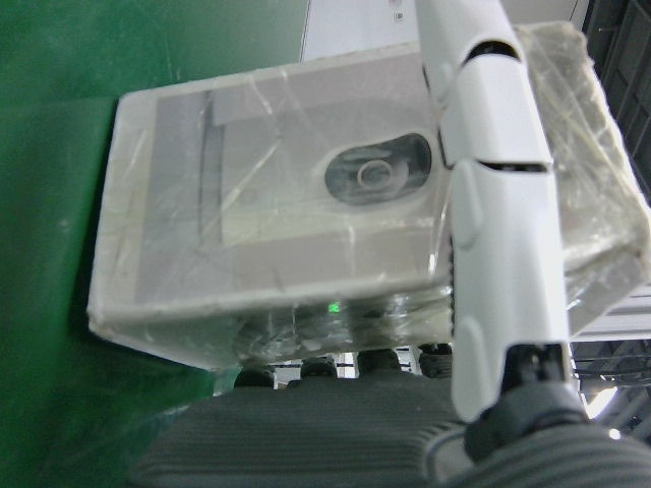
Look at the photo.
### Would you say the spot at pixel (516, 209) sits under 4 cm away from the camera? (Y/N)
N

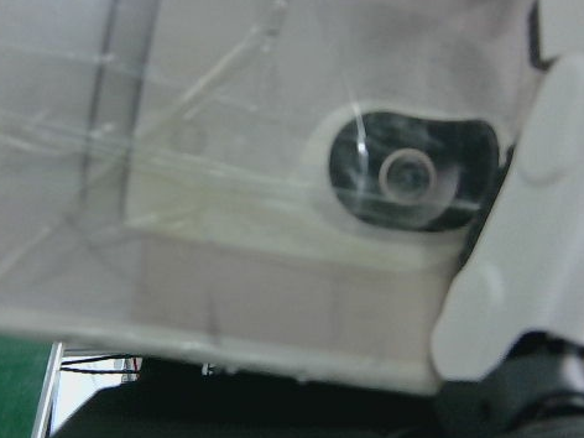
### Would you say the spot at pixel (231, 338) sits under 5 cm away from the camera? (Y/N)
N

